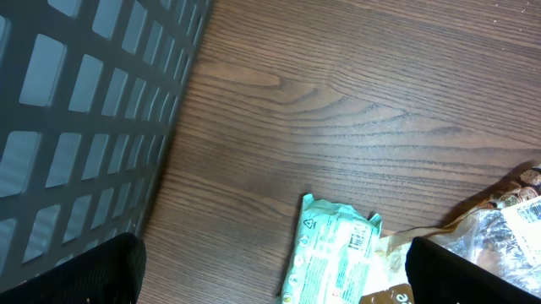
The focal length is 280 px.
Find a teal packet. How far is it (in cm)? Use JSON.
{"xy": [336, 237], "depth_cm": 25.7}
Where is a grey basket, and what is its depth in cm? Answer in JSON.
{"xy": [98, 55], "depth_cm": 13.0}
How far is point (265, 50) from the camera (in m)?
0.281
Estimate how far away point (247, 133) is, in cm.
28.4
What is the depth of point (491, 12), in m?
0.265
